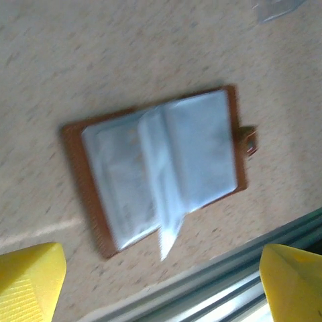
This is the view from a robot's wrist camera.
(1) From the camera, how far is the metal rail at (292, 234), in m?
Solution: 0.356 meters
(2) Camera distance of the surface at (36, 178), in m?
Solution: 0.170 meters
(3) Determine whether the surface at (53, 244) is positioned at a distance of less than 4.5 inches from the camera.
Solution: yes
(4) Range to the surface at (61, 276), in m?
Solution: 0.091 meters
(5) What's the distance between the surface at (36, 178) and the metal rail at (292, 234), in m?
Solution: 0.334 meters
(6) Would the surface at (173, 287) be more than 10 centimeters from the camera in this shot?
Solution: yes
